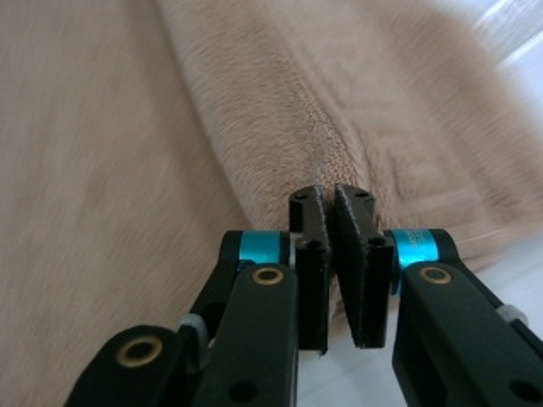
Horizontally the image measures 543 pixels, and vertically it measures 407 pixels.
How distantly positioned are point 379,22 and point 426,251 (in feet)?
0.429

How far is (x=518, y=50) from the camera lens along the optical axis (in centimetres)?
15.9

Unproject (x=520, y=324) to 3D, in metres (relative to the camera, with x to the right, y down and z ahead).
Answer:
(0.042, 0.021, 0.060)

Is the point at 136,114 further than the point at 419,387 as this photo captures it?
Yes

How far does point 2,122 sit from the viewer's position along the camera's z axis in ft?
0.679

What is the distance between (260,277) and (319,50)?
125mm

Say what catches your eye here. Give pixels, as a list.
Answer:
- fold there [330,182]

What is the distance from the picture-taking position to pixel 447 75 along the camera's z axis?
14.9 centimetres

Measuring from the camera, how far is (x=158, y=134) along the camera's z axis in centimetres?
18.5

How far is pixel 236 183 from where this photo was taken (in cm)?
14.3

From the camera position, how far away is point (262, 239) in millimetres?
86

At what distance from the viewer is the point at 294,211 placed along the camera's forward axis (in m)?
0.102

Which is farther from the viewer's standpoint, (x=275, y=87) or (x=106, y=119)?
(x=106, y=119)

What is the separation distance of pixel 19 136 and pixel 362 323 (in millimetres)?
204

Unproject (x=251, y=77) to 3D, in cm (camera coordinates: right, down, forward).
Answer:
(-0.8, -5.5, 16.0)

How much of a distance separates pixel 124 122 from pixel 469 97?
0.160 m

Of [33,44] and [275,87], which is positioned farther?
[33,44]

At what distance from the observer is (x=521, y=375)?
4.5cm
